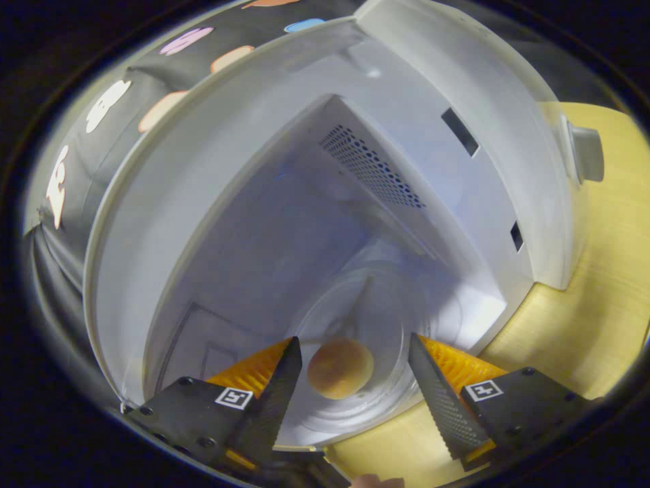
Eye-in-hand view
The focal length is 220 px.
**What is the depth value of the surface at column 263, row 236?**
The distance from the camera to the surface at column 263, row 236 is 24.6 centimeters.

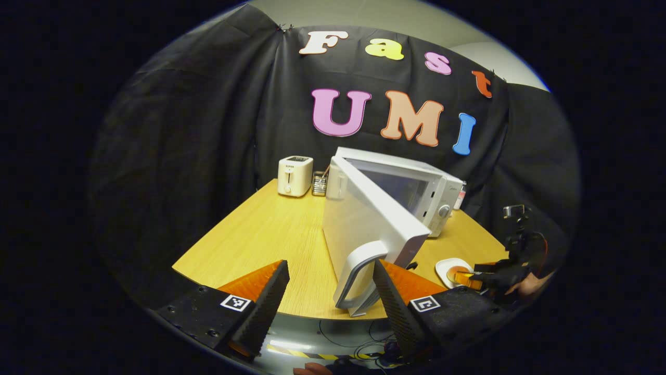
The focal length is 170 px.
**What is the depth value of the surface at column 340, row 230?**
The distance from the camera to the surface at column 340, row 230 is 31.0 centimeters.

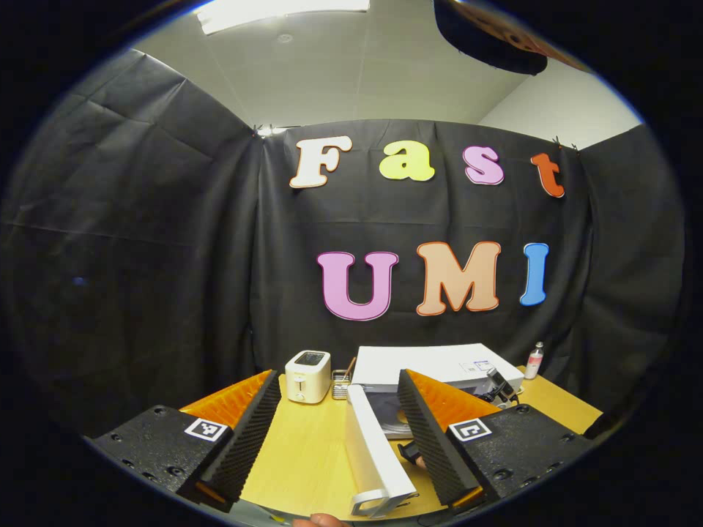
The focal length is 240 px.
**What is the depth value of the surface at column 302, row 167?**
The distance from the camera to the surface at column 302, row 167 is 97.4 centimeters.

